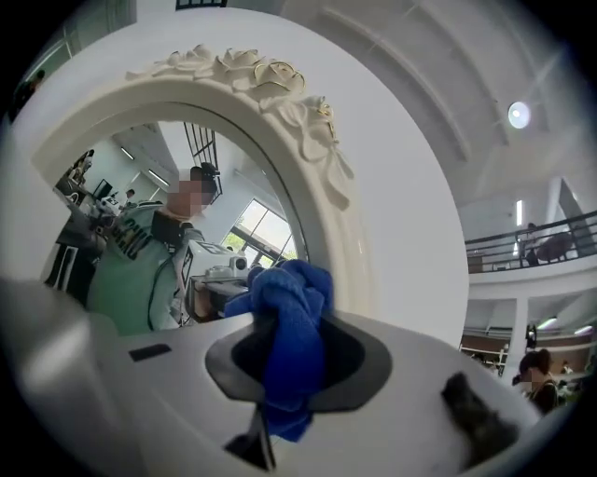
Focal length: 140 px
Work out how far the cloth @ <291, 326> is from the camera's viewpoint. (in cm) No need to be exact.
8 cm.
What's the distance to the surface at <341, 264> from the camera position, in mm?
93 mm.
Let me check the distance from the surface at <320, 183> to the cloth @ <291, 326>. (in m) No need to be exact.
0.09 m.
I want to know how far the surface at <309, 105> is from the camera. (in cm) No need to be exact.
9 cm.
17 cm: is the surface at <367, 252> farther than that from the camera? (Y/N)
N.
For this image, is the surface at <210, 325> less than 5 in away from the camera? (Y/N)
Y.
